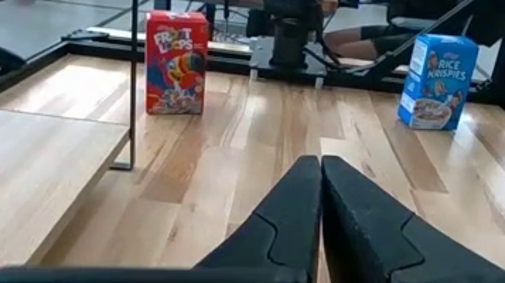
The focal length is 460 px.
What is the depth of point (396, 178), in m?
0.497
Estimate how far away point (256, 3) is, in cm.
176.5
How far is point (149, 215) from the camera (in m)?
0.389
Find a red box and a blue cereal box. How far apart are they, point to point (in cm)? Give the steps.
Red box: pixel (174, 30), depth ≈ 54.7 cm
Blue cereal box: pixel (444, 54), depth ≈ 59.5 cm
Difference across the image ≈ 34.0 cm
Depth difference = 59.5 - 54.7 = 4.8 cm
Distance = sqrt(difference across the image^2 + depth difference^2) = sqrt(34.0^2 + 4.8^2) = 34.3 cm
